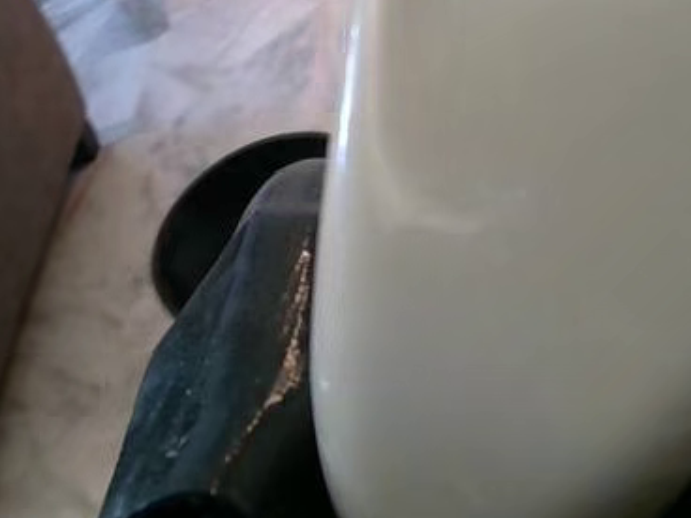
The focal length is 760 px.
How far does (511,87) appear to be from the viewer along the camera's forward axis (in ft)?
0.212

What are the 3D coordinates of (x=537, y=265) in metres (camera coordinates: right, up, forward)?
(0.017, -0.001, 0.067)

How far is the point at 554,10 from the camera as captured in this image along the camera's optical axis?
0.063 m

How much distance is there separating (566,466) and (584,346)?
0.013m

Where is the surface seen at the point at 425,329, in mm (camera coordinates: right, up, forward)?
(7, -7, 73)

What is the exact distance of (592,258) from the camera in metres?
0.065

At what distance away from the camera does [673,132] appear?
6.1 centimetres

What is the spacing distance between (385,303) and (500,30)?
0.090 feet

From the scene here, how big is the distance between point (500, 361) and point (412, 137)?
22mm

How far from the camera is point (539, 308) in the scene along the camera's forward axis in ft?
0.222

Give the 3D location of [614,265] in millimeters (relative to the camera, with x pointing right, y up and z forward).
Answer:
(23, -1, 65)

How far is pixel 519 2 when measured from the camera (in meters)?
0.064

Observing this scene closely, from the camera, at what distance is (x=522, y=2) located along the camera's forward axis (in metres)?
0.064

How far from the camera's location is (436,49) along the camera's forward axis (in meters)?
0.067

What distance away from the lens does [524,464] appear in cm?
7.3

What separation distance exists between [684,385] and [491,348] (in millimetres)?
17
